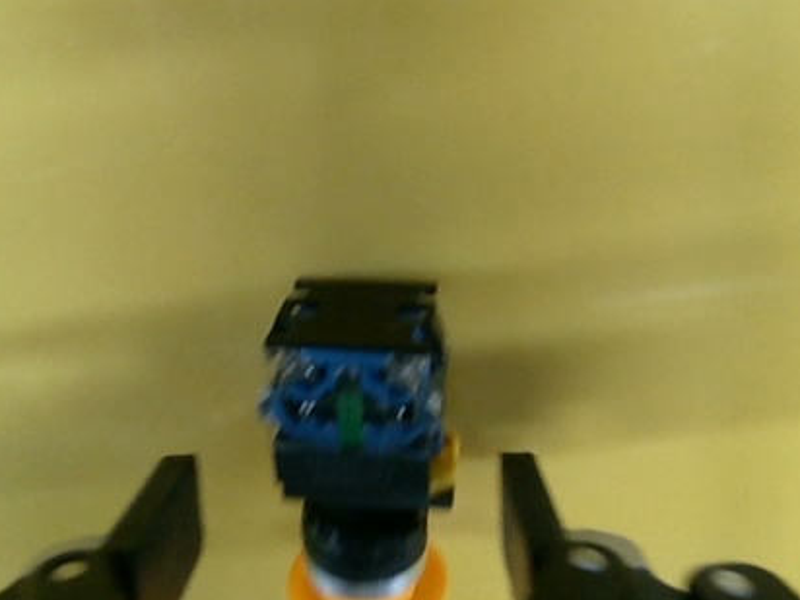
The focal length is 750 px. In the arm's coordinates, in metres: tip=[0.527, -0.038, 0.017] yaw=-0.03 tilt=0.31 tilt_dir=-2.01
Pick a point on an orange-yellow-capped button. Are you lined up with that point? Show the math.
Orange-yellow-capped button: pixel (354, 399)
Spot straight below the gripper: (349, 490)
Error right in the image ≈ 0.003 m
Error up in the image ≈ 0.028 m
Image right, in the arm's axes = (cos(yaw), sin(yaw)) = (cos(-0.03), sin(-0.03)) = (1.000, -0.030)
Image up, in the arm's axes = (-sin(yaw), cos(yaw)) = (0.030, 1.000)
Move = error right · image right + error up · image up = 0.003 · (1.000, -0.030) + 0.028 · (0.030, 1.000) = (0.004, 0.028) m
New position = tip + move = (0.527, -0.038) + (0.004, 0.028) = (0.531, -0.010) m
Distance to move = √(0.004² + 0.028²) = 0.028 m
Lined up (within 0.02 m)? 0.028 ≥ 0.02, so no
